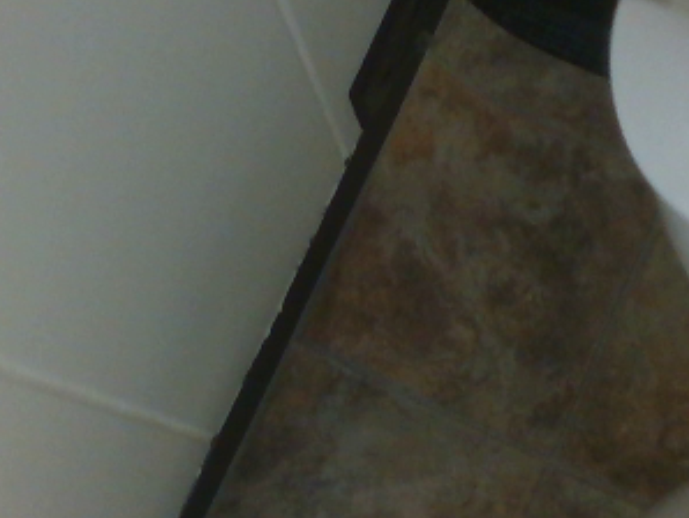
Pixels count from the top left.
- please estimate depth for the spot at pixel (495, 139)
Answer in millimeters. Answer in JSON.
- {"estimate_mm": 986}
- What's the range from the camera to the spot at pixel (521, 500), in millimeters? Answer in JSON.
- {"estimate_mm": 933}
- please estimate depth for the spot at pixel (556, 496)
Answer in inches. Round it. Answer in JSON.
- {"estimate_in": 37}
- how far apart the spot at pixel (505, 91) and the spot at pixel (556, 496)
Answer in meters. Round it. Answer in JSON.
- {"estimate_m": 0.28}
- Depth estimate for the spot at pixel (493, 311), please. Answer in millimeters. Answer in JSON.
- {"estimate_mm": 961}
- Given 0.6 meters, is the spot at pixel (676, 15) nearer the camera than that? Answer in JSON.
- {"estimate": true}
